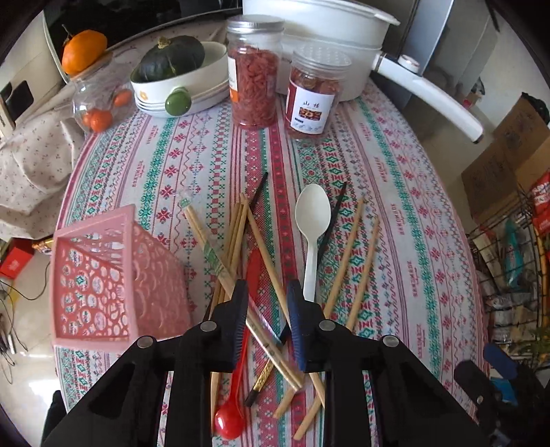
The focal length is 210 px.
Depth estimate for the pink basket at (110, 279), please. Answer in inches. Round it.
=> Approx. 7 inches.
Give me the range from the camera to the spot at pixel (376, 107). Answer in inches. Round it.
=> Approx. 12 inches.
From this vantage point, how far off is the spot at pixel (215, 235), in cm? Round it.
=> Approx. 20 centimetres.
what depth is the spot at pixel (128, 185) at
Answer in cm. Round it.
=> Approx. 22 centimetres.
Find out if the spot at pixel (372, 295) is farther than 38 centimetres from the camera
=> No.
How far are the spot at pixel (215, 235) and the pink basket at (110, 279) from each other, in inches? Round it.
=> Approx. 5 inches.
